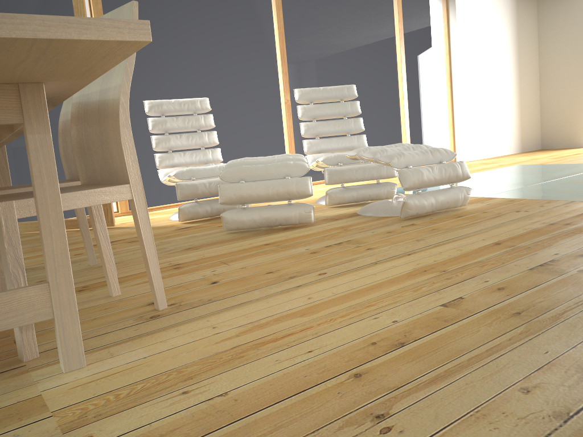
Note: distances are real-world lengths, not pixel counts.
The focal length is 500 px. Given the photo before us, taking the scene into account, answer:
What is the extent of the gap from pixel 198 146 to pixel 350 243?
7.34 feet

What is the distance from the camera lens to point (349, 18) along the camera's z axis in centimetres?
592

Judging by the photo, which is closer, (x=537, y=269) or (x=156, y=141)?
(x=537, y=269)

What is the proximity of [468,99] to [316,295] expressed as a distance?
20.2ft

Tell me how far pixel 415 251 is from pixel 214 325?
1.04 metres

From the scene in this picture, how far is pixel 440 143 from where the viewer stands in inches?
276

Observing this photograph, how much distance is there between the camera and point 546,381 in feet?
3.34

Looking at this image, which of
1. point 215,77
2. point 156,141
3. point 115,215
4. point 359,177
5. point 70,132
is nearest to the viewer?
point 70,132

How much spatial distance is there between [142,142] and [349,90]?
192cm

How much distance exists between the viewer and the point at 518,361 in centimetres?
111

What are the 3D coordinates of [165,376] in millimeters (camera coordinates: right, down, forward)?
(-298, 413, 1199)

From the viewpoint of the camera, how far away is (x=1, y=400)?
116 cm

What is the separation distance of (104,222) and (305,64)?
4.11 m

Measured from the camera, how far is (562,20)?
7746mm

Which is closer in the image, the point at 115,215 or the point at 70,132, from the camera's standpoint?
the point at 70,132

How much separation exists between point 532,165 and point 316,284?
461cm

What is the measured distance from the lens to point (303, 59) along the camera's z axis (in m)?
5.55

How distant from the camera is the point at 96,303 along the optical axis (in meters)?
1.86

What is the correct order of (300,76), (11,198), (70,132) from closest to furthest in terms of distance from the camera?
(11,198) < (70,132) < (300,76)

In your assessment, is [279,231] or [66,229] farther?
[66,229]

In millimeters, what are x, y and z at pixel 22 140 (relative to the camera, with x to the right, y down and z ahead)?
(-2013, -468, 3776)

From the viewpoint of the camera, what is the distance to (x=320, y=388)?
1.08 meters

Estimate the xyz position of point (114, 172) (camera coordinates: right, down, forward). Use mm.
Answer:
(-583, -103, 1663)
